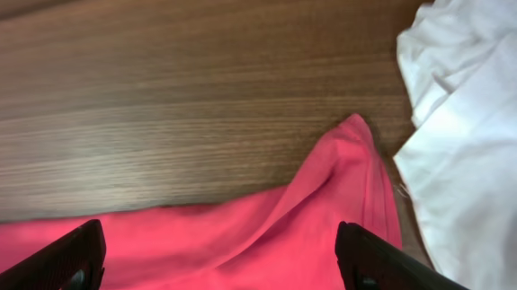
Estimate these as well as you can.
(1) How far should I advance the hand so its fingertips are level with the white cloth at x=456, y=159 (metres)? Answer in a sentence.
Solution: To be level with the white cloth at x=456, y=159, the gripper must still advance 0.072 m.
(2) How far should I advance the hand so its fingertips are level with the red cloth at x=252, y=242 (metres)? Answer in a sentence.
Solution: To be level with the red cloth at x=252, y=242, the gripper must still advance 0.075 m.
(3) How much should the claw move across and up or down to aim at the red cloth at x=252, y=242 (metres)? Answer in a sentence.
Solution: The lateral and vertical move bringing the gripper in line with the red cloth at x=252, y=242 is 0.017 m to the right and 0.081 m down.
(4) Whether the white cloth at x=456, y=159 is to the gripper's right.
Solution: Yes
